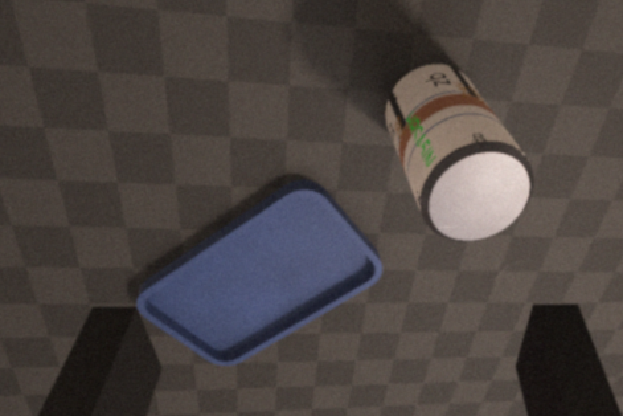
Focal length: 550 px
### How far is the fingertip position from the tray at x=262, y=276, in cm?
35.4

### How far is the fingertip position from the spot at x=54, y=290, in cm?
41.2

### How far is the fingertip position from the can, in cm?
18.6

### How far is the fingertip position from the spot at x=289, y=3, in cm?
28.1

